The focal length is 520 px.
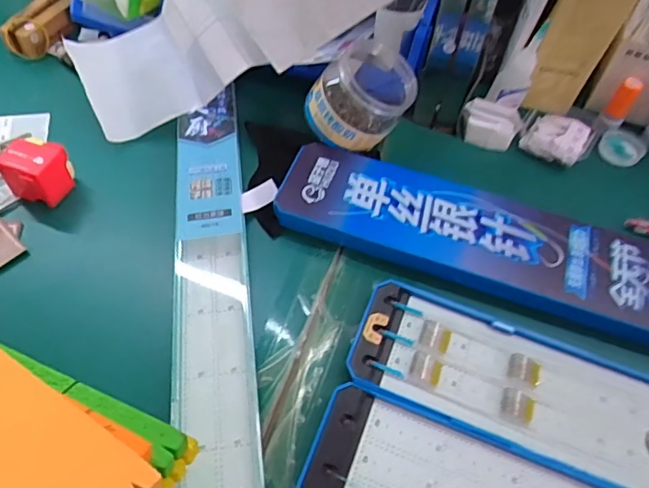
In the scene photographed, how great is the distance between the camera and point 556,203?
1.730 feet

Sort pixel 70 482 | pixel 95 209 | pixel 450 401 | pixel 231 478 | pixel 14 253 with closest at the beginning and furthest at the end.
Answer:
pixel 70 482
pixel 231 478
pixel 450 401
pixel 14 253
pixel 95 209

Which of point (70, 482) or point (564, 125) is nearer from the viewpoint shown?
point (70, 482)

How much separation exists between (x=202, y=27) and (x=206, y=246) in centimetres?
21.5

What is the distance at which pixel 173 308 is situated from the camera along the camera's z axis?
397 millimetres

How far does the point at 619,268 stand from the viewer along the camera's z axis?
429mm

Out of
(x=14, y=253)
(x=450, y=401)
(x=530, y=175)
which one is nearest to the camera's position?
(x=450, y=401)

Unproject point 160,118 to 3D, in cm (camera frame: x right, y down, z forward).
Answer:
(-16.2, -12.3, 50.9)

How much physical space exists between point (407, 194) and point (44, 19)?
0.46m

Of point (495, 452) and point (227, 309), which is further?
point (227, 309)

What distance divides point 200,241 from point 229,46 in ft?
0.63

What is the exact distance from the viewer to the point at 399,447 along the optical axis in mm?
358

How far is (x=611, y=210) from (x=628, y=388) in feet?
0.62

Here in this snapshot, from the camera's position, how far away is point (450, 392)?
14.93 inches

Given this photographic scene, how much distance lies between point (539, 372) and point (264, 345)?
20.5 cm

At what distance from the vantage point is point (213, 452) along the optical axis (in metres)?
0.35

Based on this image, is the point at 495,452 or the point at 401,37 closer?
the point at 495,452

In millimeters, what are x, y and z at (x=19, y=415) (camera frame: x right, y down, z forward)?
(-150, 84, 258)

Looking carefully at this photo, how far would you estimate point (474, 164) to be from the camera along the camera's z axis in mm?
538

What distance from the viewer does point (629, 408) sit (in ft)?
1.28

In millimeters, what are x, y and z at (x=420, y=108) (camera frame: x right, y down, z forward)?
(99, -141, 538)

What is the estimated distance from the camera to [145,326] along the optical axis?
390 millimetres

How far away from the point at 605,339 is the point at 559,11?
0.994 ft
